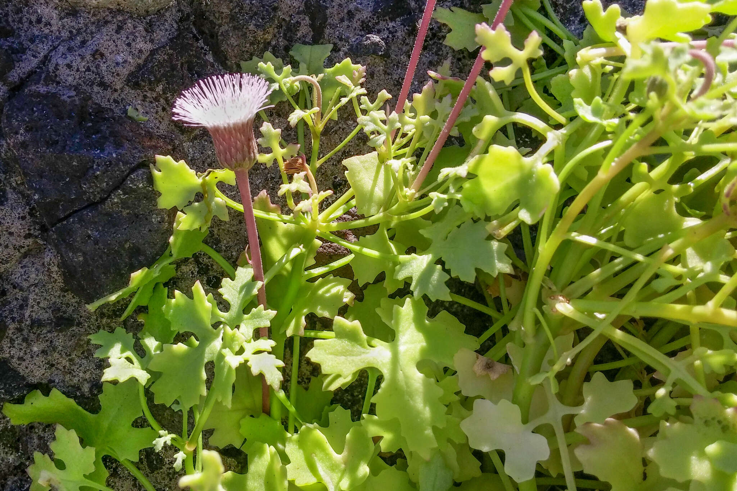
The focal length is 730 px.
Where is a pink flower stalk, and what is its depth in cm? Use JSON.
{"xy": [231, 144], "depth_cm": 15.2}
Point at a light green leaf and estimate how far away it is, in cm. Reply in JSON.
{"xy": [397, 367], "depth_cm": 15.9}
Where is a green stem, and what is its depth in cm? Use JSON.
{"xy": [571, 216], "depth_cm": 14.8}
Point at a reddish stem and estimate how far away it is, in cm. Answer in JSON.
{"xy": [254, 263], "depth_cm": 16.5}
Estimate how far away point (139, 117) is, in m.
0.183
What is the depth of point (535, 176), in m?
0.145
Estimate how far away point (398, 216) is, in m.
0.173
